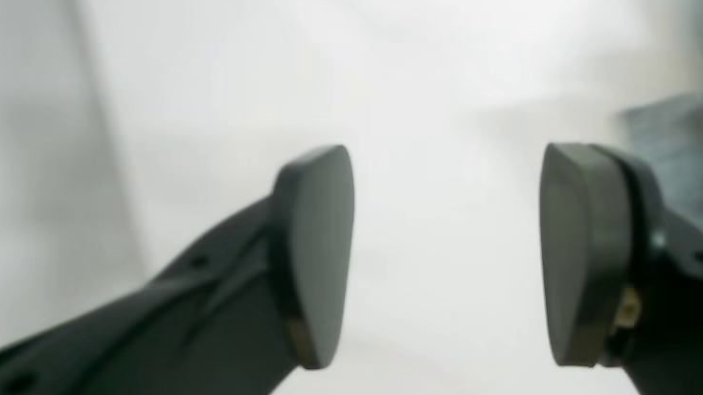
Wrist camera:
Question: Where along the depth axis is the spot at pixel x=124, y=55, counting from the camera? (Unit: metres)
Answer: 0.369 metres

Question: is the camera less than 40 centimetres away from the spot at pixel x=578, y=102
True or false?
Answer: true

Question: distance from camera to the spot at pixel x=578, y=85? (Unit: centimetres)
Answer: 19.4 centimetres

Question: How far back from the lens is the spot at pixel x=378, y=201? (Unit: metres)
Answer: 0.268 metres

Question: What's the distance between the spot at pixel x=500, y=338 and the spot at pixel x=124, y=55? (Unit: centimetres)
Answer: 29.4 centimetres

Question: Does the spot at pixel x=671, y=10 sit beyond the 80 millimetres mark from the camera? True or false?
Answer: true

